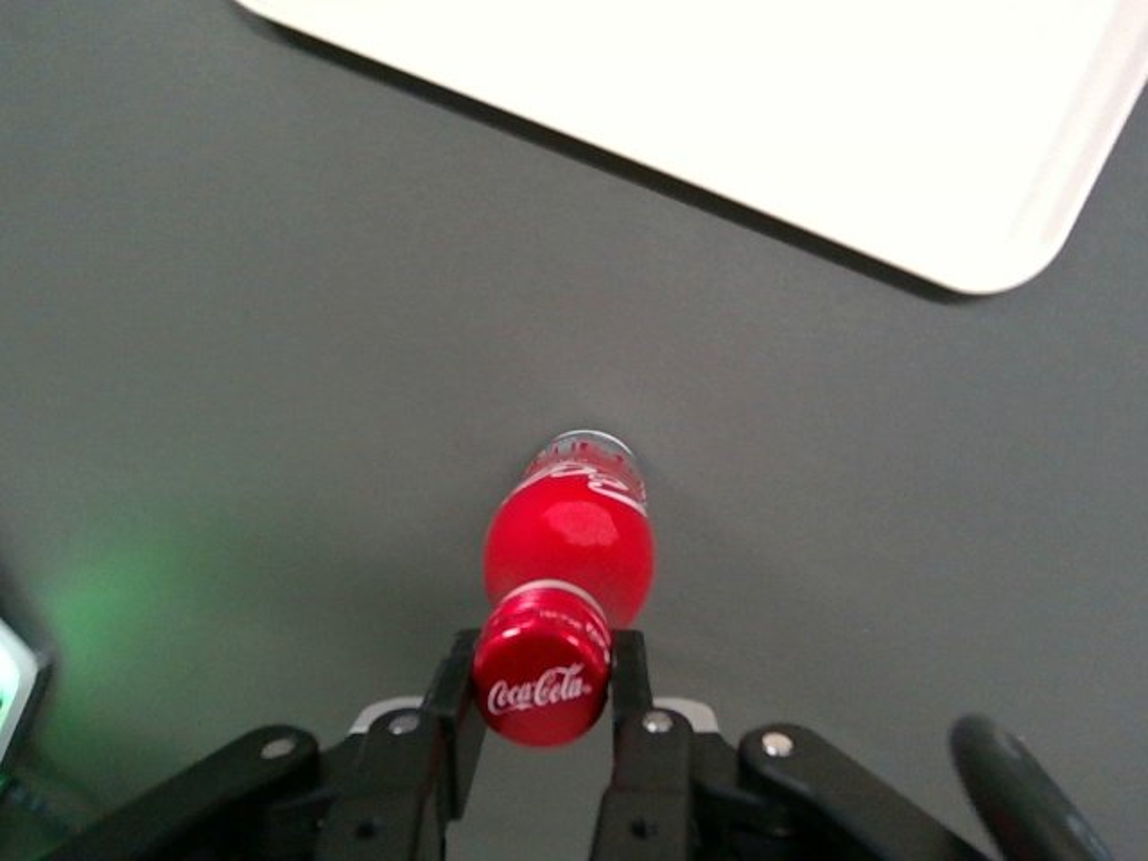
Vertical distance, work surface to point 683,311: 0cm
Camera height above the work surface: 31cm
